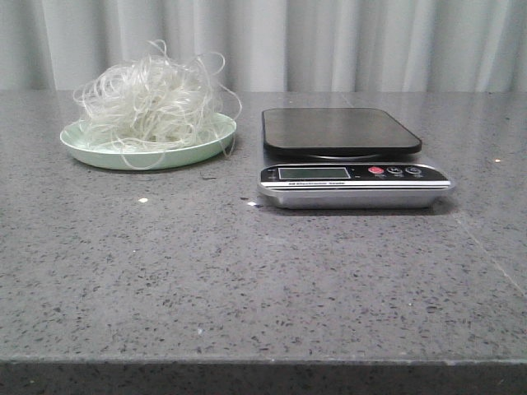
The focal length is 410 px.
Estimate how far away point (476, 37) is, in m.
0.78
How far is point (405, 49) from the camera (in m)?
0.75
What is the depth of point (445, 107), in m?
0.84
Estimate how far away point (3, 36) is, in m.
0.75
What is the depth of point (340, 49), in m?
0.74
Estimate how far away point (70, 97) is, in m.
0.77
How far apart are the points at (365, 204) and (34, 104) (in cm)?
76.7
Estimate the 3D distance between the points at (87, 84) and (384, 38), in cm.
58.1
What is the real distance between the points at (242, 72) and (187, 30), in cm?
13.1
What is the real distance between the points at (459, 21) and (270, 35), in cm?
37.5
